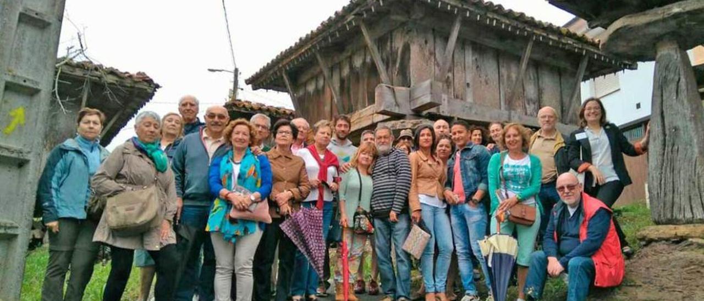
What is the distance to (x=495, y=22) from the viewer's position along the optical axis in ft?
27.9

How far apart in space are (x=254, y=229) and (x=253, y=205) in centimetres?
21

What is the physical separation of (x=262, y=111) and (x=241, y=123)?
6.47 meters

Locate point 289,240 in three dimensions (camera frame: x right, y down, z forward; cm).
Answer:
(-58, 84, 482)

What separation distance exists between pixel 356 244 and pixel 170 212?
6.36ft

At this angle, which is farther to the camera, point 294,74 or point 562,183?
point 294,74

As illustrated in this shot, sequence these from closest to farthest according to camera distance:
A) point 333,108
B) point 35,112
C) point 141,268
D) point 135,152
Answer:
point 35,112 < point 135,152 < point 141,268 < point 333,108

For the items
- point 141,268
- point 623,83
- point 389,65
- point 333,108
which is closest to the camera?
point 141,268

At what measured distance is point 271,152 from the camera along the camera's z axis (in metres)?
5.02

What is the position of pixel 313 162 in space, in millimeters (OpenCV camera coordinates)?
(-391, 119, 5242)

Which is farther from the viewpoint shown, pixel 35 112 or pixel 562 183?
pixel 562 183

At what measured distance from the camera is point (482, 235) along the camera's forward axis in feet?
16.9

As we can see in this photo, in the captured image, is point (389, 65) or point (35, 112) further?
point (389, 65)

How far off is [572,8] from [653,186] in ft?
6.49

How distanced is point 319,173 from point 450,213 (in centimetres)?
141

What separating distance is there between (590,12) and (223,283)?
15.1 feet

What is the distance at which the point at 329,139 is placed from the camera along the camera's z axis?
5379 millimetres

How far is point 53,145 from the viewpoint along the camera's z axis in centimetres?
1031

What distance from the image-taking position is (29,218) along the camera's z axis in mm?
3328

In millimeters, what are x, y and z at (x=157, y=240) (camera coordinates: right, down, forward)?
(-1484, 684, 3961)

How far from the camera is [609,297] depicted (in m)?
4.55

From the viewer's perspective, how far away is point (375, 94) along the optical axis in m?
8.20

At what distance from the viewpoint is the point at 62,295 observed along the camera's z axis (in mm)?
4051
